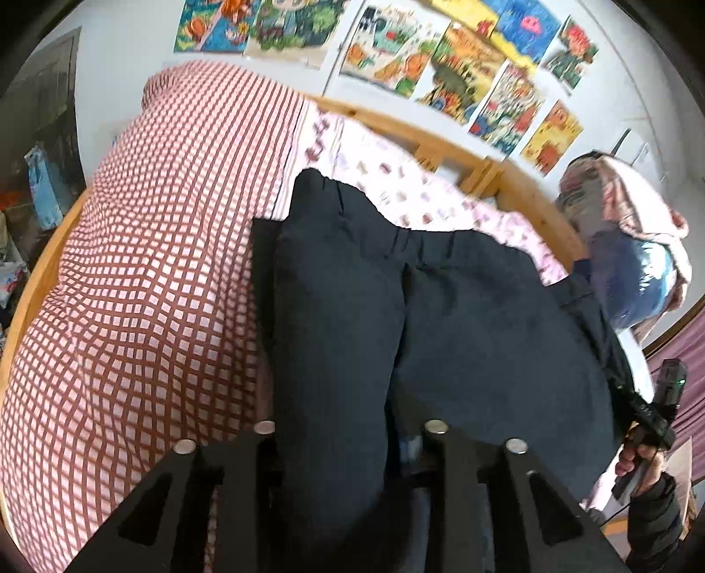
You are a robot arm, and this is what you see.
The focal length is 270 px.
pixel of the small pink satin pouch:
Not in view
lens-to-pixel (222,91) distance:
215 mm
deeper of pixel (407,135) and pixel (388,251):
Pixel (407,135)
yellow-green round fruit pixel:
No yellow-green round fruit visible
